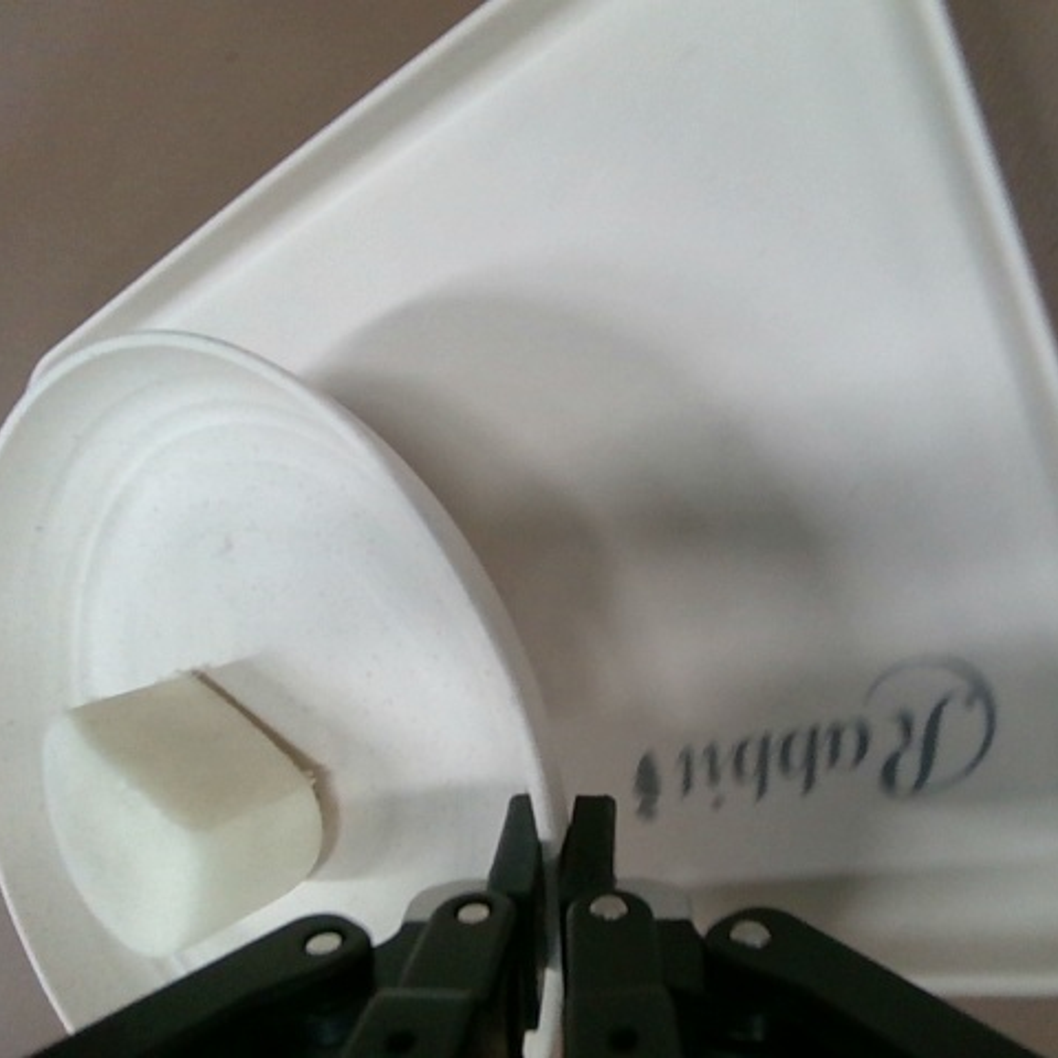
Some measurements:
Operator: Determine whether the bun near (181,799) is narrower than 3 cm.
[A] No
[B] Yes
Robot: A
